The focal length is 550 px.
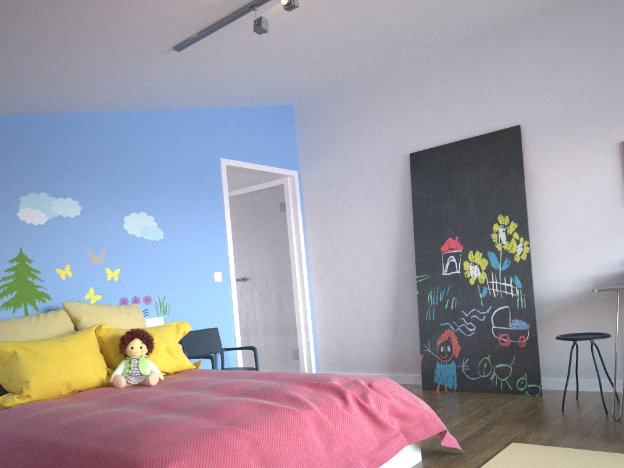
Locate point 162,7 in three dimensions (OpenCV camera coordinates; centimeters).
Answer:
(-64, -97, 240)

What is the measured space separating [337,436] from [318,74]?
3.18 meters

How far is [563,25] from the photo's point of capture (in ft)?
13.4

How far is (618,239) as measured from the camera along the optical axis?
12.4 feet

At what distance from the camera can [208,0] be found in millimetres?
2452

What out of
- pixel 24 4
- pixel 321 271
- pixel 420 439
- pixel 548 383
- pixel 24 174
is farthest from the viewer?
pixel 321 271

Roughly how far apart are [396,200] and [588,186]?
1572mm

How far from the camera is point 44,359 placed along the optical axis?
278 centimetres

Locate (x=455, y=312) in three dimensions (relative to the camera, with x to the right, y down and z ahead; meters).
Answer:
(1.15, 0.63, 4.35)

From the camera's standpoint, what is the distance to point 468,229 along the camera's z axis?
14.3 ft

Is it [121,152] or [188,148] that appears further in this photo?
[188,148]

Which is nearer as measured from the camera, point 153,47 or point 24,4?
point 24,4

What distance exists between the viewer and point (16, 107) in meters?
3.36

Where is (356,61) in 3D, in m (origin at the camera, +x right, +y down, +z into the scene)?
(0.35, -1.36, 4.38)

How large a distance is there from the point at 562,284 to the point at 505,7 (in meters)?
2.00

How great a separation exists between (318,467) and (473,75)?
11.6 ft

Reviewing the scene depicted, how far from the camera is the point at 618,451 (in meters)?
2.54

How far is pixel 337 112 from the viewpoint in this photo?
5364mm

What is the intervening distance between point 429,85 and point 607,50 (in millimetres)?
1367

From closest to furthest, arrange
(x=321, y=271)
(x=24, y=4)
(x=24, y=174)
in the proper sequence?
(x=24, y=4)
(x=24, y=174)
(x=321, y=271)

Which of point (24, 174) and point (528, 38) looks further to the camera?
point (528, 38)

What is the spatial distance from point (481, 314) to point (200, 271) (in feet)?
7.42

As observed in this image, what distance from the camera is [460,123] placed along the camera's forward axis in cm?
456
